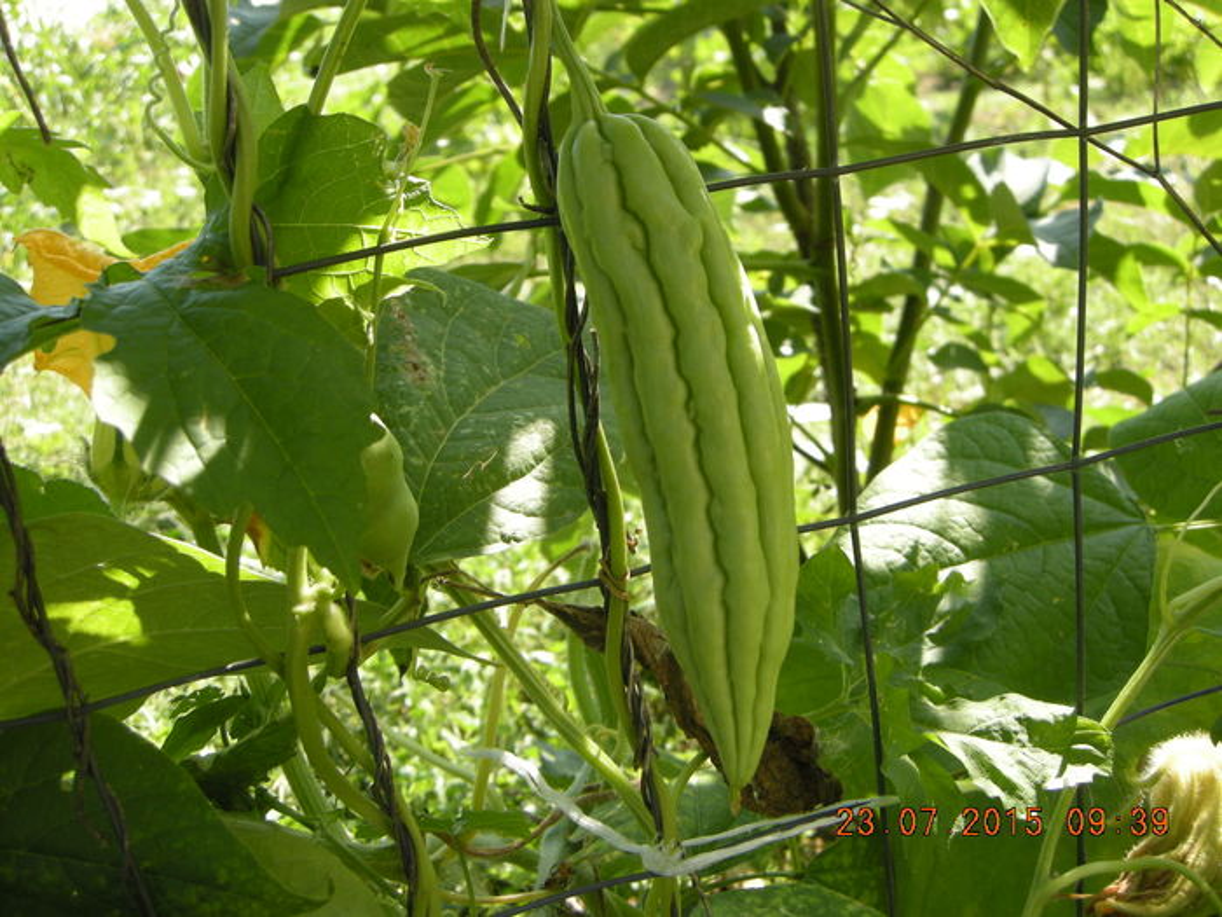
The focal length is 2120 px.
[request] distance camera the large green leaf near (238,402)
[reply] 74.1 cm
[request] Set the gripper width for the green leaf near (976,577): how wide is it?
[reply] 13.3 cm
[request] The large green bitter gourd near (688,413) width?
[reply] 5.7 cm
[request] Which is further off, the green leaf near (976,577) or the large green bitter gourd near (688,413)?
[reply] The green leaf
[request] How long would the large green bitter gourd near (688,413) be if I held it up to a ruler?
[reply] 26.3 cm
